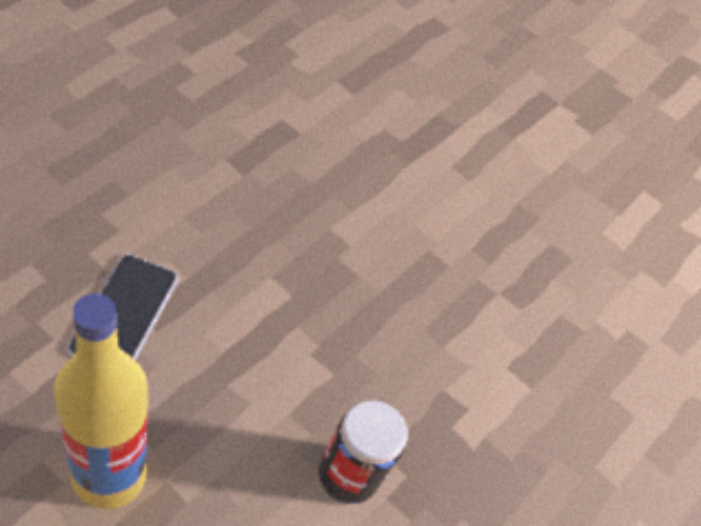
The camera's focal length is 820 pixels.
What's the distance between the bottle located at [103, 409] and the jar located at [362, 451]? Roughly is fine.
About 246 millimeters
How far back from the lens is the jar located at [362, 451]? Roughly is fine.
About 737 millimeters
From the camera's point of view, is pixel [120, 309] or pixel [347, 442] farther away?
Pixel [120, 309]
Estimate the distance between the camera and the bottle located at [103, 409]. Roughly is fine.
About 612 millimeters
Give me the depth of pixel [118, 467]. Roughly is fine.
About 690 millimeters
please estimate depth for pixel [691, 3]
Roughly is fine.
About 1485 millimeters
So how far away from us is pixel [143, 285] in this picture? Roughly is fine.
About 922 millimeters
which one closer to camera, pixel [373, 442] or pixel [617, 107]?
Pixel [373, 442]
